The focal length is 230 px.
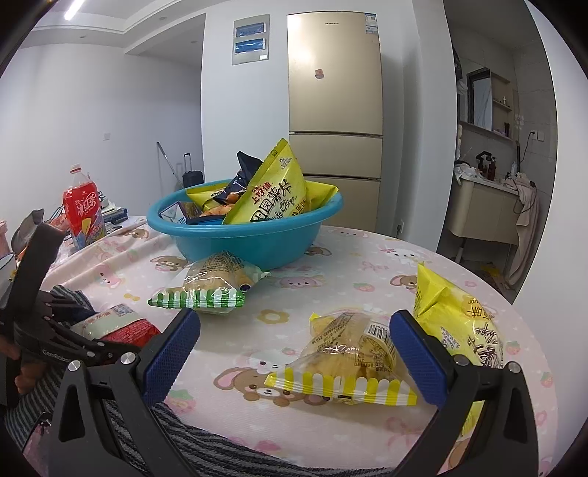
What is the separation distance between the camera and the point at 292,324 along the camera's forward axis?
0.24 metres

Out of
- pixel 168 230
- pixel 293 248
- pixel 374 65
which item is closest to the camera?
pixel 168 230

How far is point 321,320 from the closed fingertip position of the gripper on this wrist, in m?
0.10

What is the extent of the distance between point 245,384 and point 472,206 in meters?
1.56

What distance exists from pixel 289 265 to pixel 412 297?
19.3 centimetres

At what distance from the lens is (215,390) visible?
6.23 inches

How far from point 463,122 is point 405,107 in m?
0.51

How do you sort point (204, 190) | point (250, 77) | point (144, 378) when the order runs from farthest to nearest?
point (250, 77) → point (204, 190) → point (144, 378)

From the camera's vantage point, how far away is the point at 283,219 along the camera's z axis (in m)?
0.26

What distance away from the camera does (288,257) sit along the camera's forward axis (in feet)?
1.08

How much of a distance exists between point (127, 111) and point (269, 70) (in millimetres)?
1882

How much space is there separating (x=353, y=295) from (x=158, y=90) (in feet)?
11.36

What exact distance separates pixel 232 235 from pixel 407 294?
0.789 feet

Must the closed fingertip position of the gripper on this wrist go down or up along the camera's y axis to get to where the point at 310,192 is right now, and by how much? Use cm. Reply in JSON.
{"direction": "up", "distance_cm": 10.8}

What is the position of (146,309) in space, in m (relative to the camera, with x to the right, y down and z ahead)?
(-0.195, 0.086, 0.245)

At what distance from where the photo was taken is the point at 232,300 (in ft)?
0.62

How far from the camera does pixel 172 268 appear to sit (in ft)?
1.11

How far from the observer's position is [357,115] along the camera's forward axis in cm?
101.6

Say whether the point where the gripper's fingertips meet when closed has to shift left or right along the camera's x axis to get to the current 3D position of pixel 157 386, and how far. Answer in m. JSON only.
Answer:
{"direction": "left", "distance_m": 0.051}

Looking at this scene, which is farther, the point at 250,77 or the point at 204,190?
the point at 250,77

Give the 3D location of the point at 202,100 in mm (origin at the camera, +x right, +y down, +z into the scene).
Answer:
(-805, -1278, 1580)

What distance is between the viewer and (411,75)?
1031 mm

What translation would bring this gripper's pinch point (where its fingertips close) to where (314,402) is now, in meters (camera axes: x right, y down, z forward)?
(0.016, 0.094, 0.024)

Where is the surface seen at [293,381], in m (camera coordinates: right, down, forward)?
(0.000, 0.099, 0.142)

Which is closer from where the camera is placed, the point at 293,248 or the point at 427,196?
the point at 293,248

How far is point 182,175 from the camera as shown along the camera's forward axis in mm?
3104
